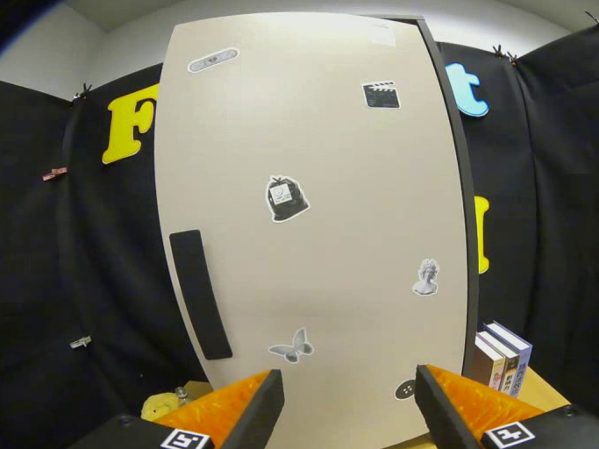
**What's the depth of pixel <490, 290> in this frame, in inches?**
Approximately 32.2 in.

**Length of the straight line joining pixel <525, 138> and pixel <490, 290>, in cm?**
Approximately 67.0 cm.

